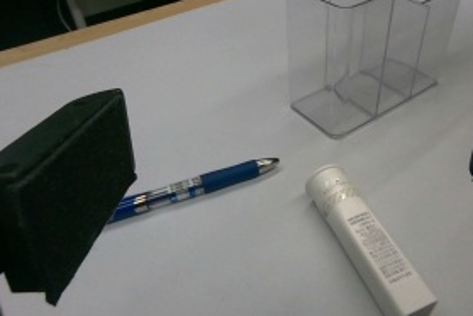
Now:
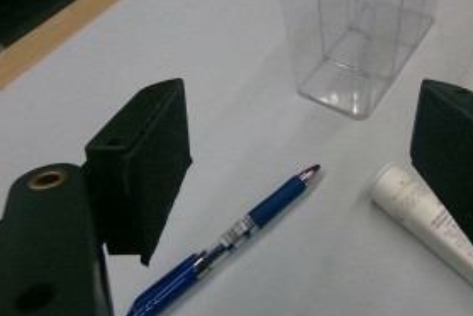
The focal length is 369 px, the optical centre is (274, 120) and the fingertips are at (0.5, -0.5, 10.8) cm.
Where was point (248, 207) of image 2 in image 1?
[204, 171]
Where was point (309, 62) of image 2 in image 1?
[310, 86]
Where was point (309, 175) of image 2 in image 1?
[266, 163]
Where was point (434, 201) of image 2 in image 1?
[362, 202]
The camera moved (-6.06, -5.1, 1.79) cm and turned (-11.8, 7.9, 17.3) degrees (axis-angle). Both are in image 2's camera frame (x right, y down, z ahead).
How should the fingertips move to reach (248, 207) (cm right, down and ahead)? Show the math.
Match in image 1: (204, 171)
Lens distortion: small
Corrected for the turn = (204, 171) rotated by (11.8, -7.9, -17.3) degrees = (159, 123)
Parallax in x = 159 - 248 = -89 px
Pixels from centre = 159 - 274 = -115 px
Depth = (focal length * move right - pixels from centre * move ahead) / parallax = (369 * (-6.06) - (-115) * 1.79) / (-89) = (-2236.14 - (-205.85)) / (-89) = -2030.29 / (-89) = 22.8 cm
Right of the camera = (x - centre x) * depth / focal length = (248 - 274) * 22.8 / 369 = -1.6 cm
Down from the camera = (y - centre y) * depth / focal length = (207 - 120) * 22.8 / 369 = 5.4 cm
Offset = (right, down, depth) - fingertips = (-1.6, 5.4, 22.8) - (0.5, -0.5, 10.8) = (-2.1, 5.9, 12.0) cm
Between the fingers? no
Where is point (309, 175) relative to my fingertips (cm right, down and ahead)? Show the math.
Match in image 1: (266, 163)
Lens distortion: small
Corrected for the turn = (266, 163) rotated by (11.8, -7.9, -17.3) degrees = (217, 96)
Parallax in x = 217 - 309 = -92 px
Pixels from centre = 217 - 274 = -57 px
Depth = (focal length * move right - pixels from centre * move ahead) / parallax = (369 * (-6.06) - (-57) * 1.79) / (-92) = (-2236.14 - (-102.03)) / (-92) = -2134.11 / (-92) = 23.2 cm
Right of the camera = (x - centre x) * depth / focal length = (309 - 274) * 23.2 / 369 = 2.2 cm
Down from the camera = (y - centre y) * depth / focal length = (175 - 120) * 23.2 / 369 = 3.5 cm
Offset = (right, down, depth) - fingertips = (2.2, 3.5, 23.2) - (0.5, -0.5, 10.8) = (1.7, 4.0, 12.4) cm
Between the fingers? no
